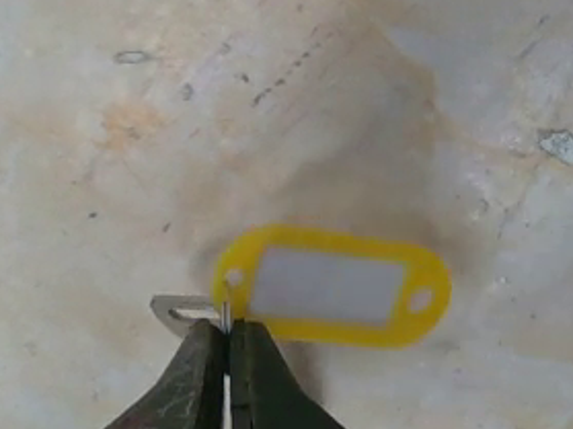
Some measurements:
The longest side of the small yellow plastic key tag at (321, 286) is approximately 2 inches.
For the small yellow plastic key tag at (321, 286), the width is 1 inch.
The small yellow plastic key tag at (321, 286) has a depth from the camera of 7 inches.
